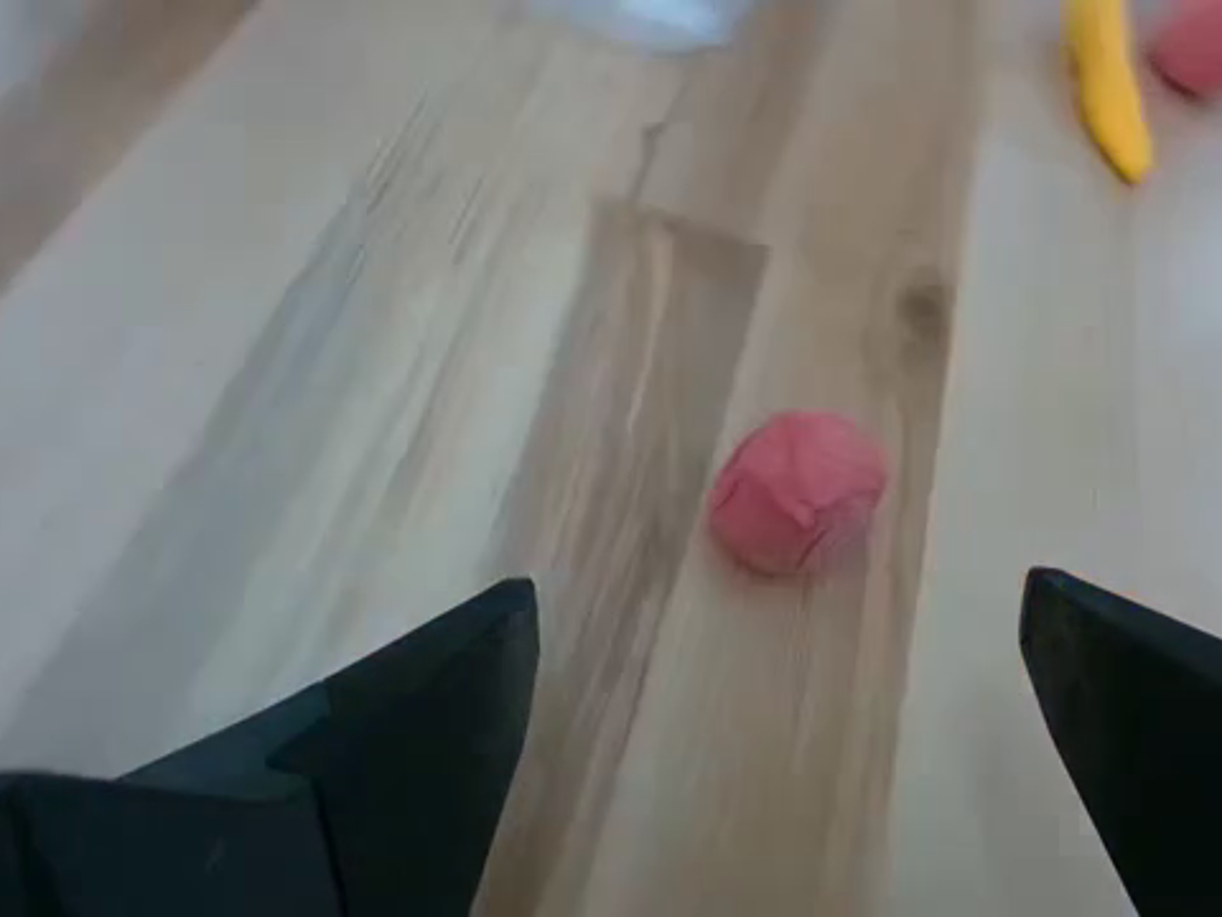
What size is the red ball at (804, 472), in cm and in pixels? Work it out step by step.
Actual size ≈ 3.0 cm
Endpoints: (761, 574), (830, 412)
Size in the image = sqrt((830 - 761)^2 + (574 - 412)^2) = 176 px
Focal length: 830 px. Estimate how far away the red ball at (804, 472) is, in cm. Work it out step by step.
Distance from the camera = focal length * actual size / size in the image = 830 * 3.0 / 176 = 14.1 cm
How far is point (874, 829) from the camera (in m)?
0.13
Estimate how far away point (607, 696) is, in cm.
13.5
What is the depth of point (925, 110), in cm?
21.6
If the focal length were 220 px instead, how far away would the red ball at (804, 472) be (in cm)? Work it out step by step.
Distance from the camera = focal length * actual size / size in the image = 220 * 3.0 / 176 = 3.8 cm
